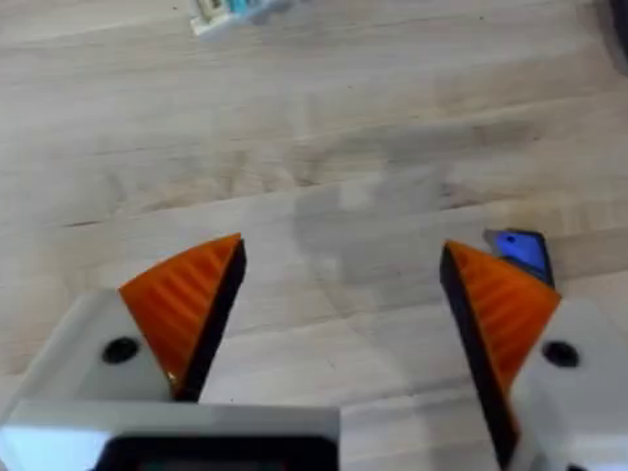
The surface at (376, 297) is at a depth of 48cm.
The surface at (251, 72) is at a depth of 47cm.
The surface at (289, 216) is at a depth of 48cm.
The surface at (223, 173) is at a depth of 48cm.
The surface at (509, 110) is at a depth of 46cm.
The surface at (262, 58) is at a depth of 47cm.
